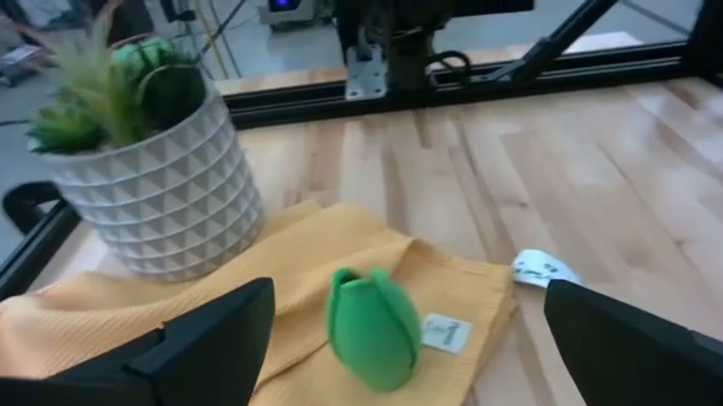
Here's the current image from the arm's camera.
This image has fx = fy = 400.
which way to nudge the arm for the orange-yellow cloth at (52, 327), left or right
left
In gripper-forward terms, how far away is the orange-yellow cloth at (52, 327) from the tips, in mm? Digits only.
114
